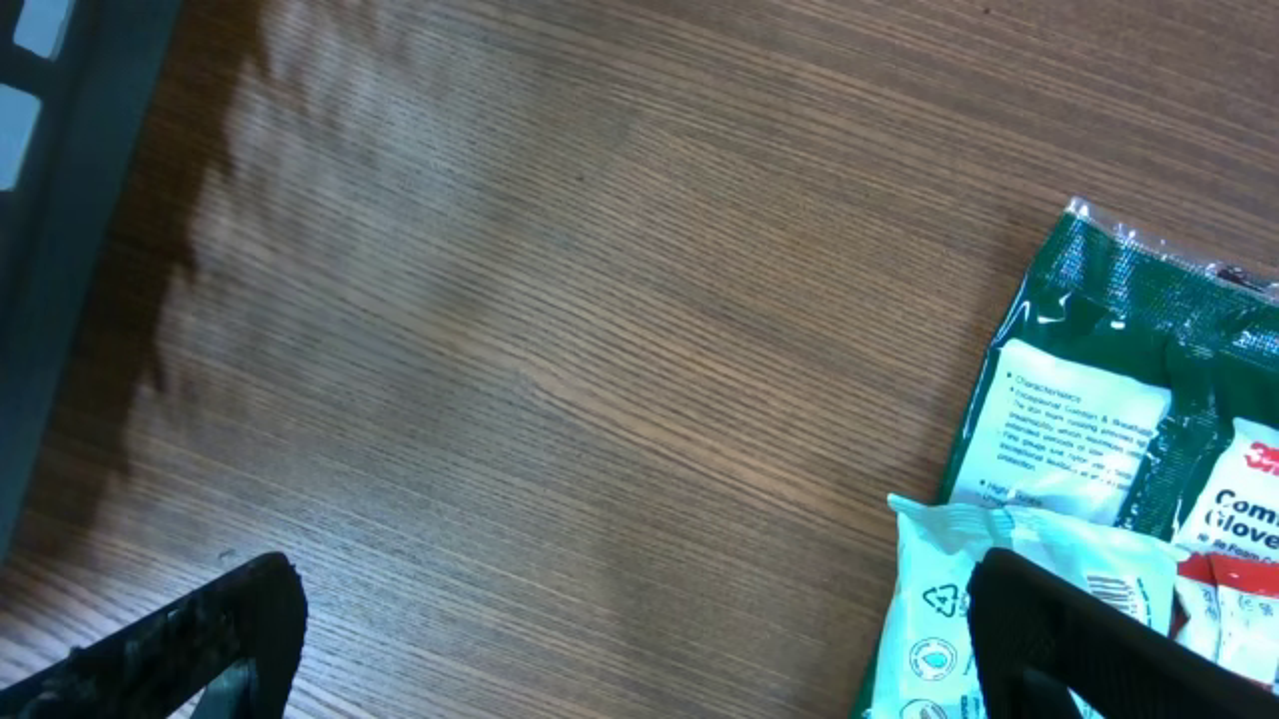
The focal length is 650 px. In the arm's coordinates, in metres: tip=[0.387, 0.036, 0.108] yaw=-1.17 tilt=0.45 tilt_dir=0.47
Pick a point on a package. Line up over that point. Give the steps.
Package: pixel (1116, 562)
Going straight down, the gripper lands at: (651, 462)
Offset right in the image ≈ 0.135 m
Offset up in the image ≈ -0.023 m
Image right, in the arm's axes = (cos(yaw), sin(yaw)) = (cos(-1.17), sin(-1.17)) = (0.390, -0.921)
Image up, in the arm's axes = (-sin(yaw), cos(yaw)) = (0.921, 0.390)
Move = offset right × image right + offset up × image up = 0.135 × (0.390, -0.921) + (-0.023) × (0.921, 0.390) = (0.031, -0.133) m
New position = tip + move = (0.387, 0.036) + (0.031, -0.133) = (0.418, -0.097) m
Distance to move = √(0.031² + (-0.133)²) = 0.137 m
Lined up already (within 0.02 m)? 0.137 ≥ 0.02, so no
